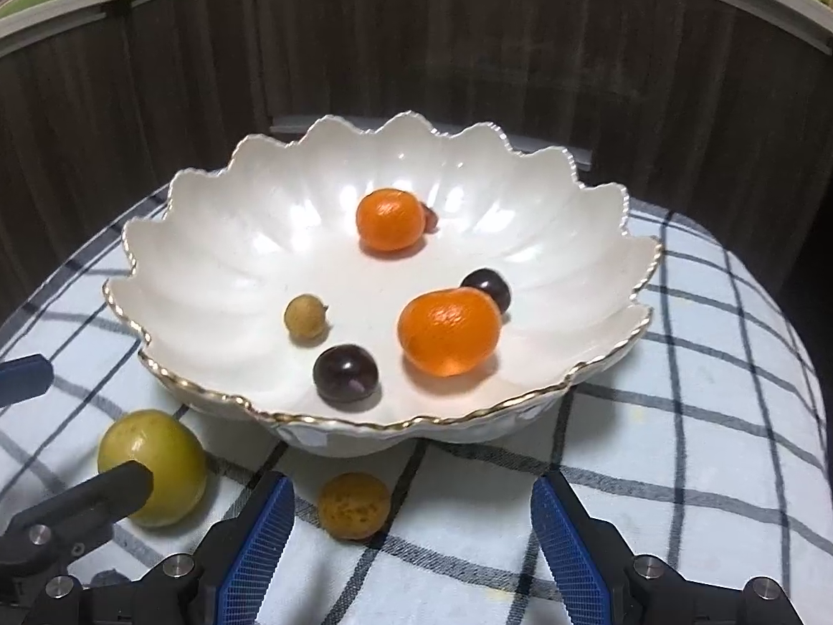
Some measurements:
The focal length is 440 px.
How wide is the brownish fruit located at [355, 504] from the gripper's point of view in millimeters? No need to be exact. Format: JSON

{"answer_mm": 28}

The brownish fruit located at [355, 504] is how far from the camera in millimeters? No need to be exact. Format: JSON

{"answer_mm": 151}

